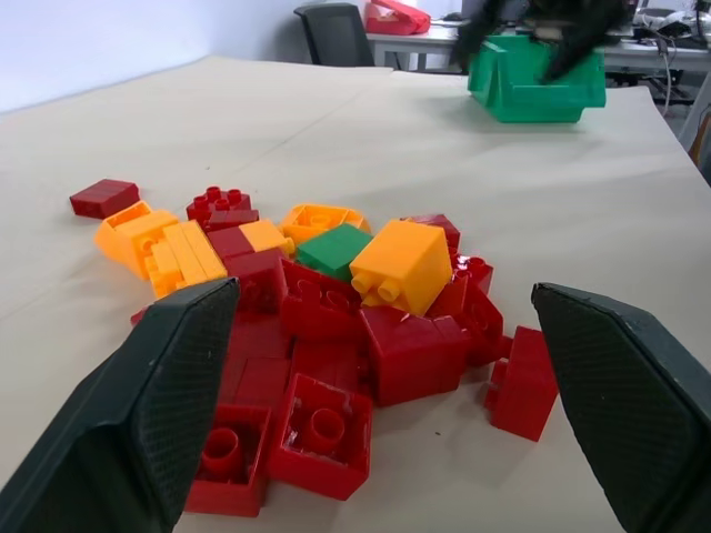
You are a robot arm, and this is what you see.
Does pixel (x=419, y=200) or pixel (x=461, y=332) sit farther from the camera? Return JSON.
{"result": "pixel (x=419, y=200)"}
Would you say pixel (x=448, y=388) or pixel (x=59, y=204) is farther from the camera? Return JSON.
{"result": "pixel (x=59, y=204)"}
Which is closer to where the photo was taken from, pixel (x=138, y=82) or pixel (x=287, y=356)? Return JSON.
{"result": "pixel (x=287, y=356)"}
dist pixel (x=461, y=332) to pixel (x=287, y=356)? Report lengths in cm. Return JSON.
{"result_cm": 6.9}
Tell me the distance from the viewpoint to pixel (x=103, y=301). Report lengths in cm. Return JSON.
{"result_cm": 23.6}
